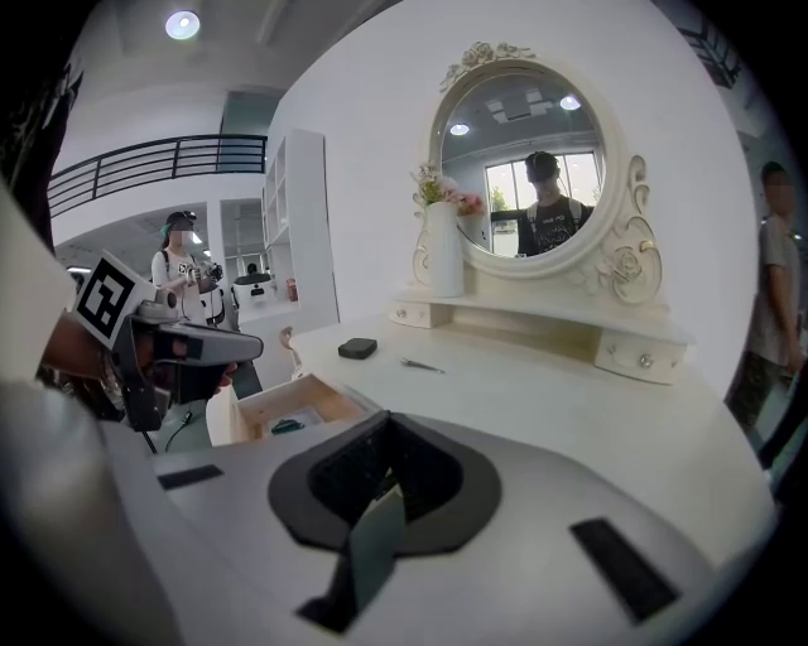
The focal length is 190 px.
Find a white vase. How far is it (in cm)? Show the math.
Position in the image: (445, 263)
Opposite edges: (428, 250), (461, 249)
Apparent size = sqrt((461 - 428)**2 + (250 - 249)**2) = 33 px
True size ~ 8.4 cm
Depth = focal length * true size / apparent size = 190 * 8.4 / 33 = 48.4 cm
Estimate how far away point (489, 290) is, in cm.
47.8
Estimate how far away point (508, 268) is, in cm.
42.1
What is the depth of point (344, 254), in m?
1.02
